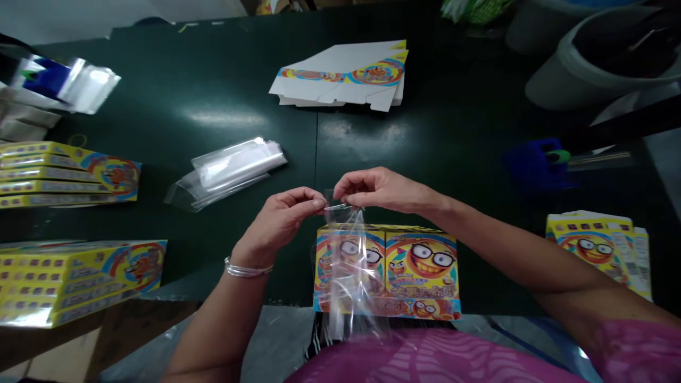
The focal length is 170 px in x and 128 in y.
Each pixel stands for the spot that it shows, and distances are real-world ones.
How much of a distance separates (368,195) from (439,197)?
0.077 meters

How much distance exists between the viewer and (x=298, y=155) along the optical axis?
1.493ft

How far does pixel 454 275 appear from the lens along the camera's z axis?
23.6 cm

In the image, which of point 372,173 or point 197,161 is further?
point 197,161

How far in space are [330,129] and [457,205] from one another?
404mm

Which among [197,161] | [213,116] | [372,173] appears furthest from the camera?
[213,116]

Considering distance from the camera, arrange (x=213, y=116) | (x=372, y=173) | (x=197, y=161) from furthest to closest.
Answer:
(x=213, y=116) > (x=197, y=161) > (x=372, y=173)

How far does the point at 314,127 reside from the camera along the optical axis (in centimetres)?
47.0

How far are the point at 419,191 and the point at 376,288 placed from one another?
0.193 m

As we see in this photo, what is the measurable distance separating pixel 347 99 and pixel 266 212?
0.455m

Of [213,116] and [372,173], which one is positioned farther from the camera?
[213,116]

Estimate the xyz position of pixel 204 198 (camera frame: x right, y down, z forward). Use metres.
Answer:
(-0.356, 0.023, 0.441)

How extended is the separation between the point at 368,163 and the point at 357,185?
23.2 centimetres

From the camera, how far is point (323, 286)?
0.810 feet

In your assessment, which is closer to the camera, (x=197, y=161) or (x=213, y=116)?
(x=197, y=161)

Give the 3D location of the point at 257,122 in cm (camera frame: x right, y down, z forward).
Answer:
(-23.8, -27.0, 49.0)

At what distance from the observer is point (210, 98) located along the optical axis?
51.2cm

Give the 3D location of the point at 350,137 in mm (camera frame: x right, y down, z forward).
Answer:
(32, -193, 452)

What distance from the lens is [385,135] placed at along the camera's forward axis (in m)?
0.448

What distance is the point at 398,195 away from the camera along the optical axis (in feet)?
0.588

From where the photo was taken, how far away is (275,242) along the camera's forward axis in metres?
0.194

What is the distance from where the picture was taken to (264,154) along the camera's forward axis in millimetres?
437

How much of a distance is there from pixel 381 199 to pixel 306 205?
0.282 feet
